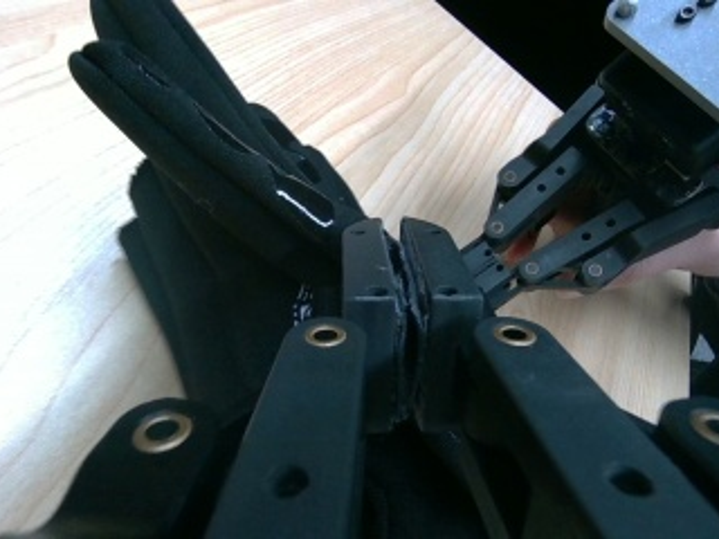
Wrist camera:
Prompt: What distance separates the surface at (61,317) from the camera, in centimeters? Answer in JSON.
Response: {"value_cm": 15}

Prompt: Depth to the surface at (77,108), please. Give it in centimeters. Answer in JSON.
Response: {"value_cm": 19}

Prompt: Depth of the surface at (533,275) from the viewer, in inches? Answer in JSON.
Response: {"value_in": 7}

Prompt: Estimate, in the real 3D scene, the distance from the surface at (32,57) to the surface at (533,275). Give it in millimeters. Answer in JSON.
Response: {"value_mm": 214}

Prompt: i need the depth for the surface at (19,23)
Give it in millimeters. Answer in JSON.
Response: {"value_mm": 197}

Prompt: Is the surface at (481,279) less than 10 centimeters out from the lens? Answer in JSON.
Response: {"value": false}

